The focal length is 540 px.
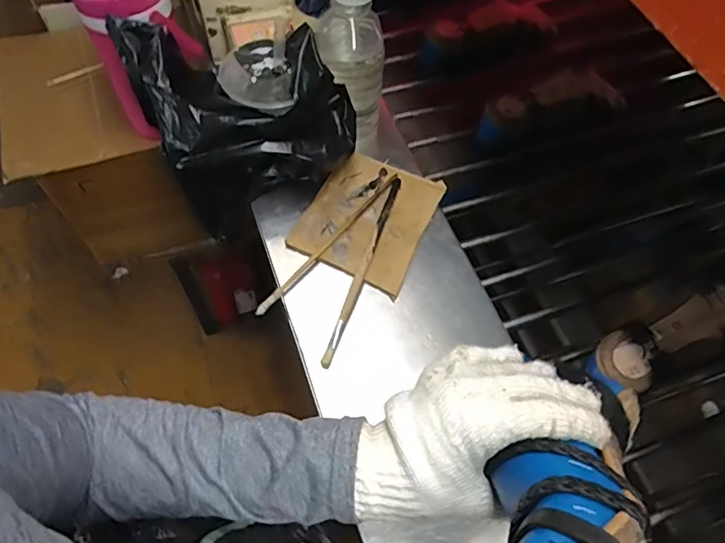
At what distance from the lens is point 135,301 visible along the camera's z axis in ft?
5.072

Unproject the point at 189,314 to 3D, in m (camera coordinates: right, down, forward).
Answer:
(-0.478, 0.120, 1.506)

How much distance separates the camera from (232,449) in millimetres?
332

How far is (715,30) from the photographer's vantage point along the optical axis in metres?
0.322

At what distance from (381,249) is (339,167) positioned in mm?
133

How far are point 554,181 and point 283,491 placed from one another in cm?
75.9

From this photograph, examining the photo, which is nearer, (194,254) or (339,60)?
(339,60)

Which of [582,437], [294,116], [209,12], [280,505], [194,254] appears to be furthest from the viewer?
[194,254]

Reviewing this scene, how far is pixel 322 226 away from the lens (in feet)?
2.289

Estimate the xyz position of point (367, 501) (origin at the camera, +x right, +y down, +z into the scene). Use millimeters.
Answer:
(3, 130, 309)

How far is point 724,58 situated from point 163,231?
0.974 m

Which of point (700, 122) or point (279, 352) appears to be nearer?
point (700, 122)

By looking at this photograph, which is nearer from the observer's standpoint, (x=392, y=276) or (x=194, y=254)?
(x=392, y=276)

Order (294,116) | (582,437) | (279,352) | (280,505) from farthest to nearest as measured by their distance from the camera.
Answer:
(279,352) → (294,116) → (280,505) → (582,437)

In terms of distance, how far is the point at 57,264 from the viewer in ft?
5.225

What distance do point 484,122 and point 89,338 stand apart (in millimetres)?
1324

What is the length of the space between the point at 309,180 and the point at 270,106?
11.9 centimetres

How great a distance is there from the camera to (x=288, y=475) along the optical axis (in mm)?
321

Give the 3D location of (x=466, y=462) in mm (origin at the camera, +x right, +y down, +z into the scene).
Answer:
(58, 107, 304)

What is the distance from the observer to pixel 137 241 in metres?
1.091

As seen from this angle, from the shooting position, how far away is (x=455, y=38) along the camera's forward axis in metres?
0.907

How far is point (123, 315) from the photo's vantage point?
1.561m

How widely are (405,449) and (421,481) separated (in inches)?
0.74
